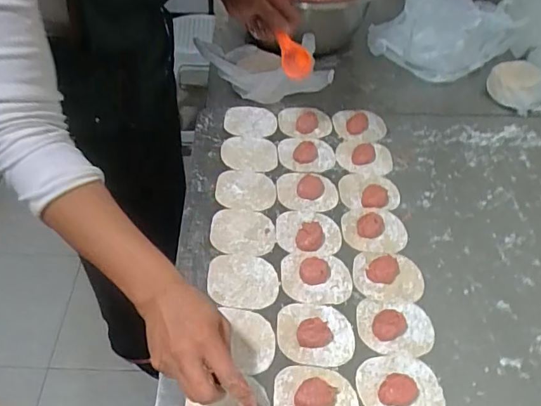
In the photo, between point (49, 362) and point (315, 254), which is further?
point (49, 362)

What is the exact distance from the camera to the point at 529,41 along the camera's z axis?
96.0 centimetres

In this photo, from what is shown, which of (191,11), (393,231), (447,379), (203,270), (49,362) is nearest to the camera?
(447,379)

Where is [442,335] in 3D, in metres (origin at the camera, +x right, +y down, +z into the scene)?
(0.197, 0.153, 0.566)

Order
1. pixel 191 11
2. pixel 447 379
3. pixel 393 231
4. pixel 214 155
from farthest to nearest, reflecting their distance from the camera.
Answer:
pixel 191 11, pixel 214 155, pixel 393 231, pixel 447 379

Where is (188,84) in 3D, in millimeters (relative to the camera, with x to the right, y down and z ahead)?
(-347, -493, 2058)

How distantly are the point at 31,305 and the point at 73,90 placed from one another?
1021 millimetres

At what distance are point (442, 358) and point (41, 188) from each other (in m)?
0.464

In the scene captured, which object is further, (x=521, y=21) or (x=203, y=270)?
(x=521, y=21)

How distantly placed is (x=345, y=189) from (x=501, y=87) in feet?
1.166

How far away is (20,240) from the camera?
5.374ft

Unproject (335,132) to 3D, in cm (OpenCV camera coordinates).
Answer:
(10.4, -11.2, 80.8)

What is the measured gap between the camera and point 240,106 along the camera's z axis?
83.7cm

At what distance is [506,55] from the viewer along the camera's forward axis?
96.2 cm

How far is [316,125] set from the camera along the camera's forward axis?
2.662 feet

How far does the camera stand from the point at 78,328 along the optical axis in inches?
55.27

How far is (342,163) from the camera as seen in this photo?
764mm

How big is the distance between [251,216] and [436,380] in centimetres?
30.5

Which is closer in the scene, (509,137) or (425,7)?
(509,137)

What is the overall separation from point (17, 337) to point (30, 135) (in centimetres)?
116.6

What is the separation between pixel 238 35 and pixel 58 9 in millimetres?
530

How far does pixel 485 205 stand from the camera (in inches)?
28.64

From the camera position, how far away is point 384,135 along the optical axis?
2.675 ft
